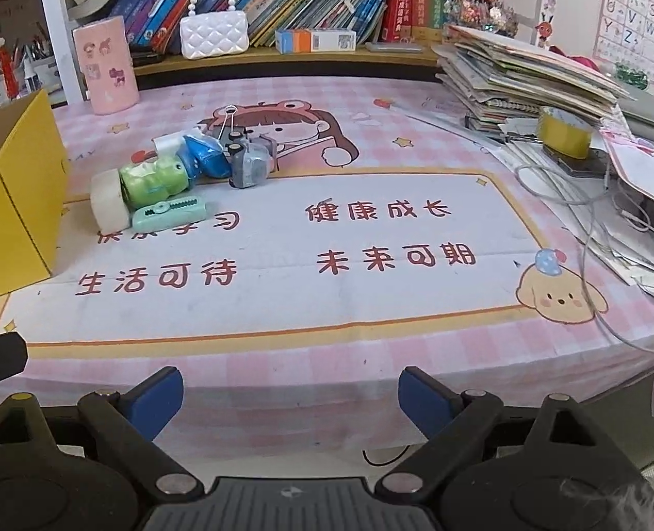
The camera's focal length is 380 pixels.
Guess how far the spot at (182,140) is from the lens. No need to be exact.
Around 36cm.
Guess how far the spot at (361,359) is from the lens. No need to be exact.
Around 24cm.
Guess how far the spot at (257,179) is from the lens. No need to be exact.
Around 37cm.
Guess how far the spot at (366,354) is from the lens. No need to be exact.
Around 25cm.
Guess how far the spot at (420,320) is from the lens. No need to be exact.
Around 27cm.
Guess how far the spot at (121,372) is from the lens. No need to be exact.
Around 22cm.
